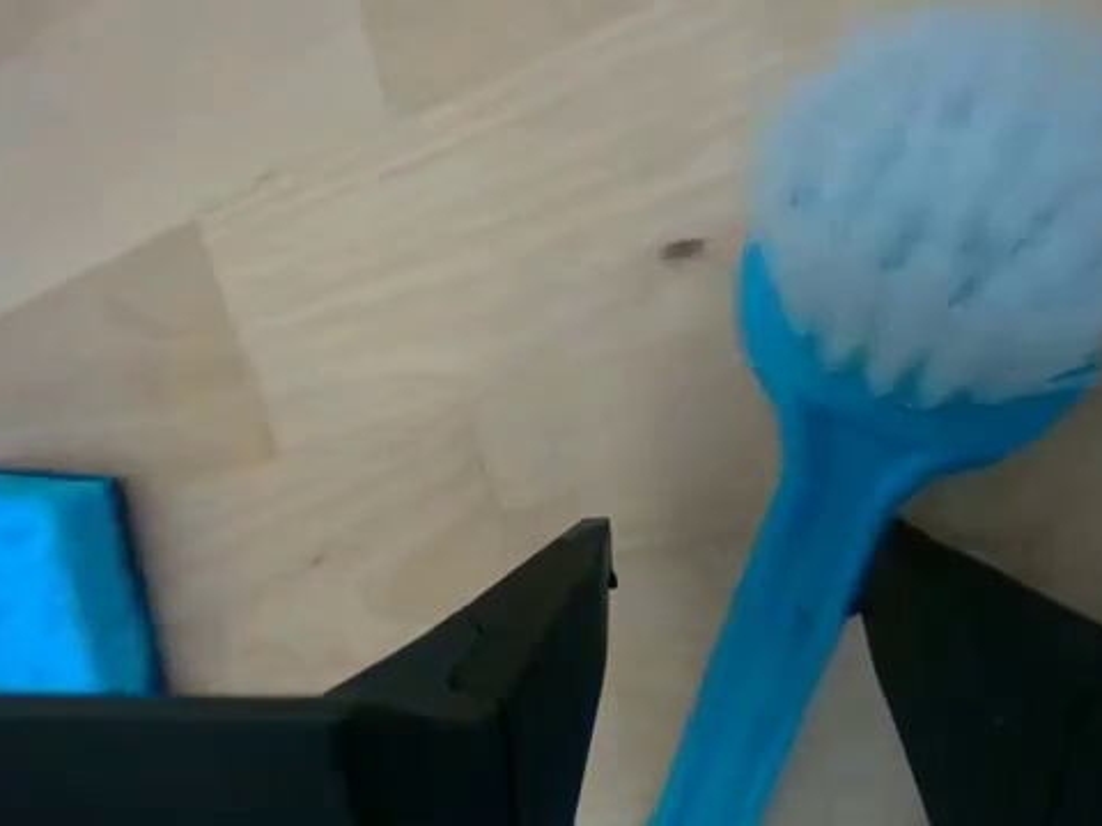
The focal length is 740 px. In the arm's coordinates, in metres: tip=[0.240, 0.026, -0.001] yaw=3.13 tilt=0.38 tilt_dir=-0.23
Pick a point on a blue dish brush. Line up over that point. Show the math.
Blue dish brush: at (790, 577)
Spot straight below the gripper: (748, 517)
Gap right in the image ≈ 0.010 m
Gap up in the image ≈ 0.000 m
Image right, in the arm's axes = (cos(yaw), sin(yaw)) = (cos(3.13), sin(3.13)) = (-1.000, 0.012)
Image up, in the arm's axes = (-sin(yaw), cos(yaw)) = (-0.012, -1.000)
Move = gap right × image right + gap up × image up = 0.010 × (-1.000, 0.012) + 0.000 × (-0.012, -1.000) = (-0.010, 0.000) m
Target = tip + move = (0.240, 0.026) + (-0.010, 0.000) = (0.230, 0.026) m
Length of the move = √((-0.010)² + 0.000²) = 0.010 m
Already lined up (within 0.02 m)? 0.010 < 0.02, so yes
